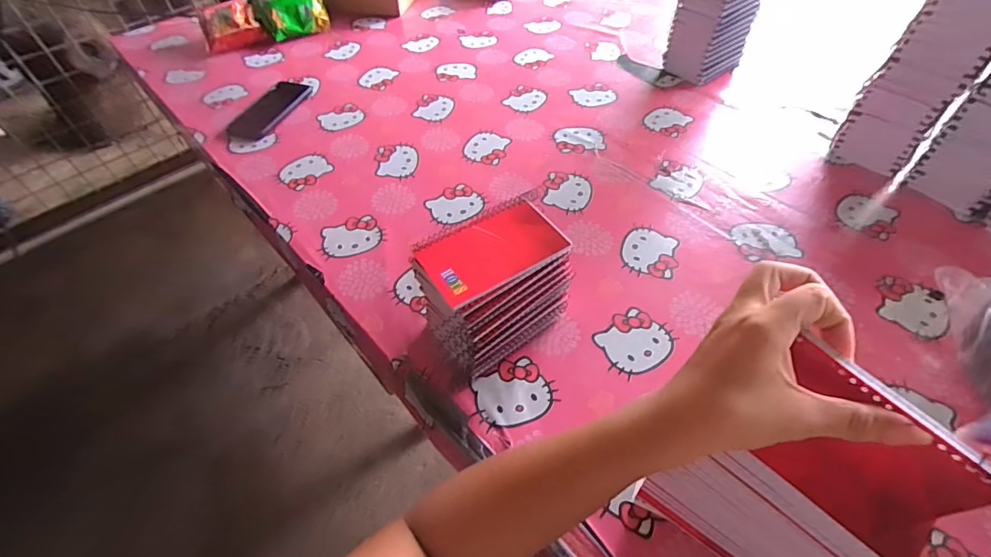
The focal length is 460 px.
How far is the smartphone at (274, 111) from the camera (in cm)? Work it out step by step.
Opposite edges: (234, 139), (303, 84)
Physical span across the line of sight ≈ 16.0 cm
Span in pixels = √((303 − 234)² + (139 − 84)²) = 88 px
Depth = focal length × physical span ÷ span in pixels = 460 × 16.0 ÷ 88 = 83.6 cm
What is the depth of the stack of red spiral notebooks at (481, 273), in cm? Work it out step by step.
Opposite edges: (428, 329), (561, 231)
Physical span across the line of sight ≈ 17.2 cm
Span in pixels = √((561 − 428)² + (329 − 231)²) = 165 px
Depth = focal length × physical span ÷ span in pixels = 460 × 17.2 ÷ 165 = 48.0 cm
